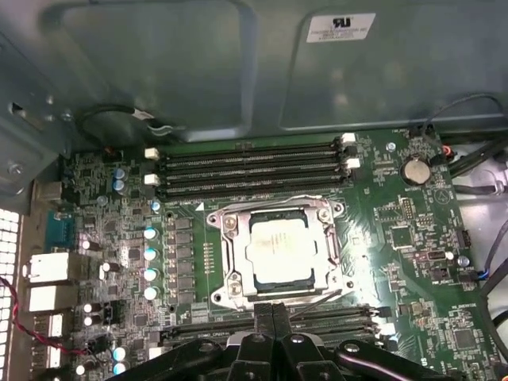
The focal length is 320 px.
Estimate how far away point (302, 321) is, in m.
0.214
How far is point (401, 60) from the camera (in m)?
0.178
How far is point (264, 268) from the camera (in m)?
0.218
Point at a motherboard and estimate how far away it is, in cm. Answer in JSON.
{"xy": [173, 237], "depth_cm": 22.9}
